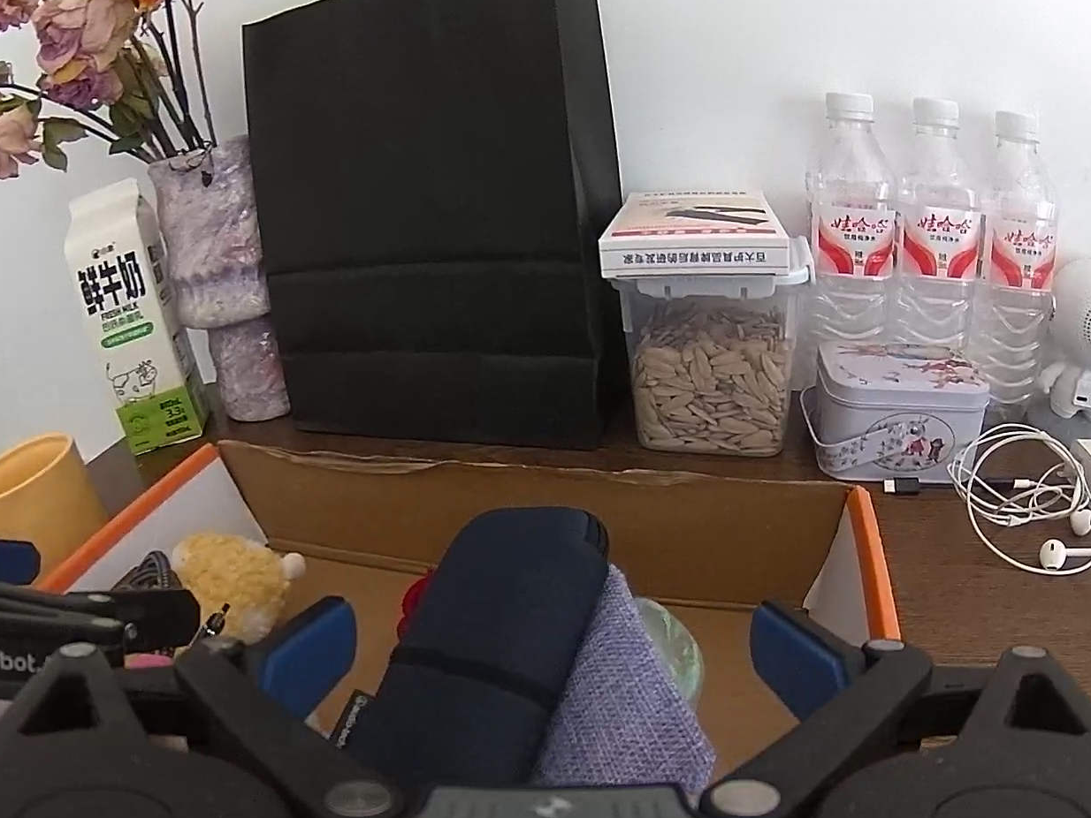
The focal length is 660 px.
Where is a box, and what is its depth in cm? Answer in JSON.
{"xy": [709, 276], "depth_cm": 33.8}
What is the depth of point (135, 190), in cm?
43.5
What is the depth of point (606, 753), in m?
0.165
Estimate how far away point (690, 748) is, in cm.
15.5
